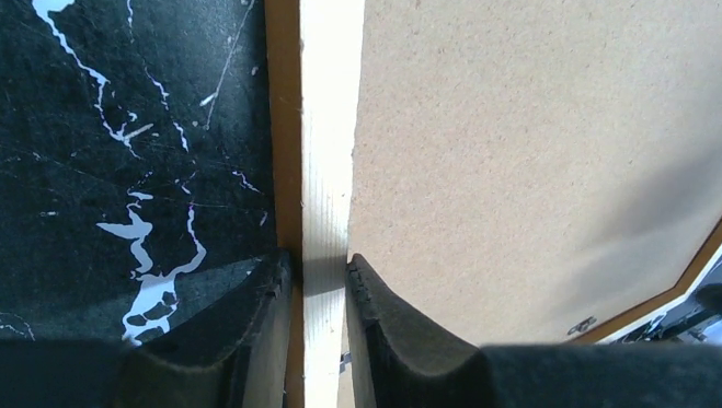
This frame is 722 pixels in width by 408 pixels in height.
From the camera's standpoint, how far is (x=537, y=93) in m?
0.165

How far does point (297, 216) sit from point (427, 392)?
0.088 m

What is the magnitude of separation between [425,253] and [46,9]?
144mm

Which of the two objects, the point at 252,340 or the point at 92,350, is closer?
the point at 92,350

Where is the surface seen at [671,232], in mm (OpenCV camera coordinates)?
(193, 18, 309)

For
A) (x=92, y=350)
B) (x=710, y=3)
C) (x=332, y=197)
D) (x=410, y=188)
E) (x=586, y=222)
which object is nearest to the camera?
(x=92, y=350)

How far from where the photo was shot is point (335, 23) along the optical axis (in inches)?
4.09

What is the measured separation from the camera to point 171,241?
13.1cm

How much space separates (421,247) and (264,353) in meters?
0.111

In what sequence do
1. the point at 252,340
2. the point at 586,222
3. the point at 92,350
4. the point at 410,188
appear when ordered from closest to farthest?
the point at 92,350 → the point at 252,340 → the point at 410,188 → the point at 586,222

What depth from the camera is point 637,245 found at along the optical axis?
0.958 ft

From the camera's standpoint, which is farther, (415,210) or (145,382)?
(415,210)

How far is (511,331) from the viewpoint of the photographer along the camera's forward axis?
0.274 m

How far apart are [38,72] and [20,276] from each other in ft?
0.179

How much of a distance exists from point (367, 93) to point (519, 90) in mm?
59

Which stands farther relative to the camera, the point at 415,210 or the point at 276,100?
the point at 415,210

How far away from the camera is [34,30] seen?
0.281 feet

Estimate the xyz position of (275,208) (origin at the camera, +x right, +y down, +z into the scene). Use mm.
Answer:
(-26, 1, 143)

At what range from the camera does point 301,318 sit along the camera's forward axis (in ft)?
0.501

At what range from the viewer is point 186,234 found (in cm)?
13.2

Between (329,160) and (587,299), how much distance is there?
9.64 inches

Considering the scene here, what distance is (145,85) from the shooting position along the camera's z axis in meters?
0.103

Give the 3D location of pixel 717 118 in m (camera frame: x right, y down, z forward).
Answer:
(0.175, -0.042, 0.245)
